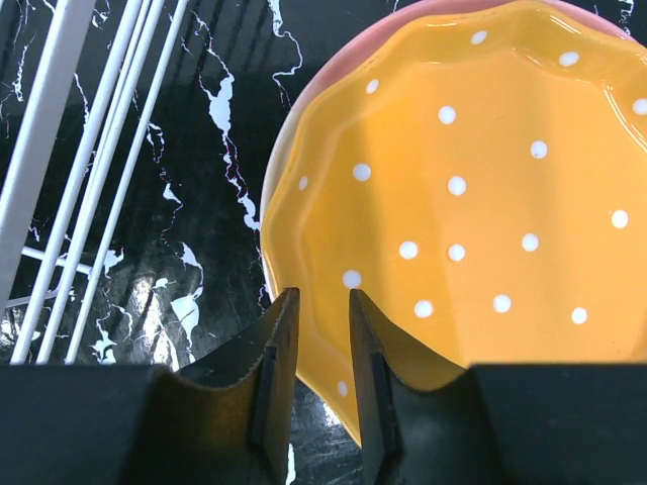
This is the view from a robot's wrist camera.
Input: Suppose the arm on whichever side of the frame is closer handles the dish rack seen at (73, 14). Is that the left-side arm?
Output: Yes
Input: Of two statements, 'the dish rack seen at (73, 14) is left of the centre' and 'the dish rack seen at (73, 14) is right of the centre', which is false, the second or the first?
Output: The second
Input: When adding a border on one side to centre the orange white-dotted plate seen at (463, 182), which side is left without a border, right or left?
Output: Left
